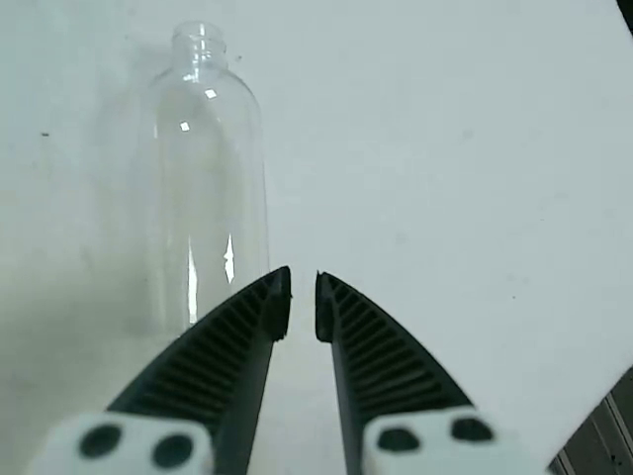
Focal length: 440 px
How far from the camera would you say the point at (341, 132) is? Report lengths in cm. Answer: Approximately 22.2 cm.
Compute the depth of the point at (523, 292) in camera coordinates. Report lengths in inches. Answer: I'd estimate 10.0 in.
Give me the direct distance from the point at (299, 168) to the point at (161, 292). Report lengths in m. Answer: 0.082 m
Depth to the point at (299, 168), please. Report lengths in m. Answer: Estimated at 0.210 m.
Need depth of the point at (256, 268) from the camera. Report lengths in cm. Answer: Roughly 19.5 cm from the viewpoint.
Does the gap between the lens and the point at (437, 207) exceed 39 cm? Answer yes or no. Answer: no
